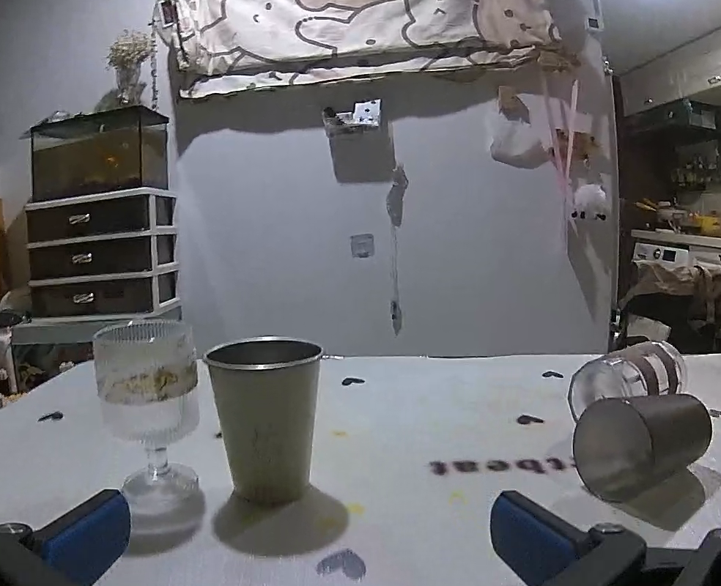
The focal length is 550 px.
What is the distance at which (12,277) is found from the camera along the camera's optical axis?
53.09 inches

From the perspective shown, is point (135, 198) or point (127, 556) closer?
point (127, 556)

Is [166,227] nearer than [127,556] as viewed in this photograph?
No

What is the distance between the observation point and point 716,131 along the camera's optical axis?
8.510ft

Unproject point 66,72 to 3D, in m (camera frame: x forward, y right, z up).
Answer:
(1.270, -0.787, 0.644)

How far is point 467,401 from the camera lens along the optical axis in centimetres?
56.8

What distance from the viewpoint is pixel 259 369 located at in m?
0.33

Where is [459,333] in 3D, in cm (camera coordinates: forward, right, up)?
(135.3, 24.7, -9.8)

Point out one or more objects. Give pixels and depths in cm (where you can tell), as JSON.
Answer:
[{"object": "upright metal cup", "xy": [266, 420], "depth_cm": 34.2}, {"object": "ribbed stemmed glass", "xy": [149, 412]}, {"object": "table", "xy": [422, 573], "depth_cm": 27.5}]

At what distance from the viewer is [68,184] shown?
1141 mm

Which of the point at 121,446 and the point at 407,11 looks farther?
the point at 407,11

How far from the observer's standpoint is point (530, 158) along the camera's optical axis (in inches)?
50.76

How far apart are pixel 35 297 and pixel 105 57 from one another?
0.68 meters

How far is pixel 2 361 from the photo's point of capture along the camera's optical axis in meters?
1.02

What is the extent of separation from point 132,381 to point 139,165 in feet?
3.08

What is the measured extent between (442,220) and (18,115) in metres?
1.21

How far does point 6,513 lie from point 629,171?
12.298 feet

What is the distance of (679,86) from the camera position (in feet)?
8.32
